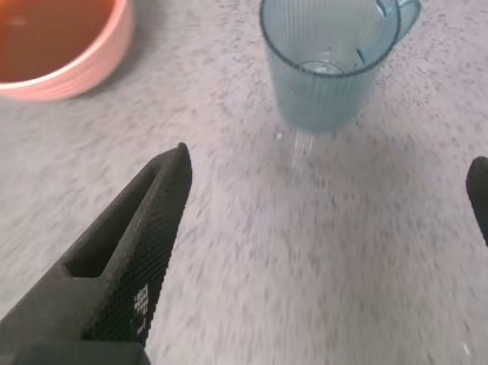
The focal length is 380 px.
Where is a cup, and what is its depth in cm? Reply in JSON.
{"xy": [327, 60], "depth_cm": 32.2}
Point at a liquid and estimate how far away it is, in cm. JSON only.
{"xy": [46, 17], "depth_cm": 30.4}
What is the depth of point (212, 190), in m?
0.30
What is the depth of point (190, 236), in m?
0.29
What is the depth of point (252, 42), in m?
0.34
